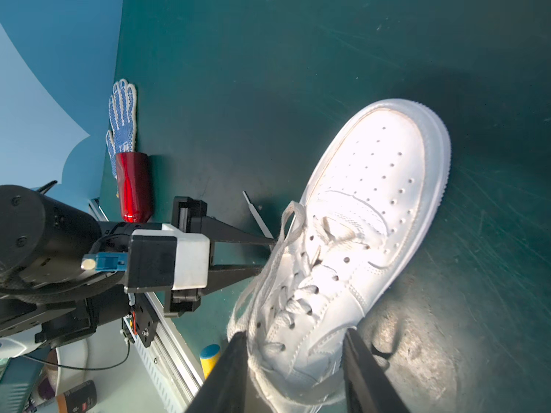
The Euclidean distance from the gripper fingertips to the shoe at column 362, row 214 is eight centimetres.
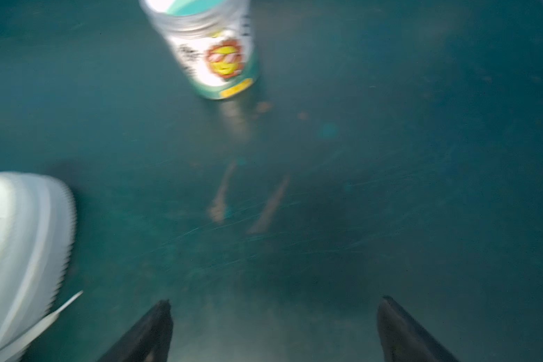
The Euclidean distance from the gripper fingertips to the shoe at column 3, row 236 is twenty centimetres.
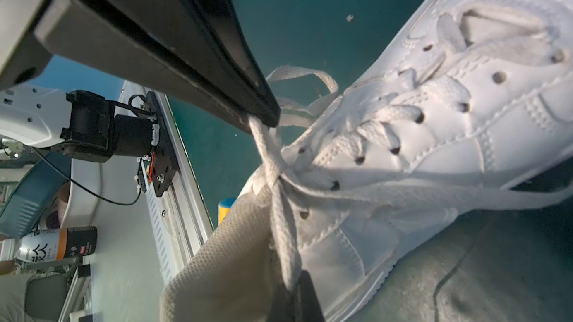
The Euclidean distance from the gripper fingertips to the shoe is eleven centimetres.
